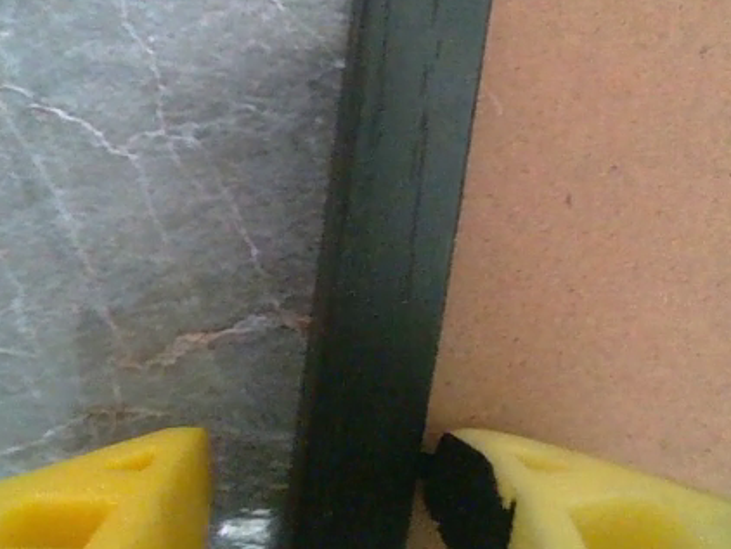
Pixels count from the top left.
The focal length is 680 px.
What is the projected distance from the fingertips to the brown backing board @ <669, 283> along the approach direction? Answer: Approx. 0.018 m.
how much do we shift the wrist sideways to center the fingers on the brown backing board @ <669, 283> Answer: Should be 0.050 m to the right.
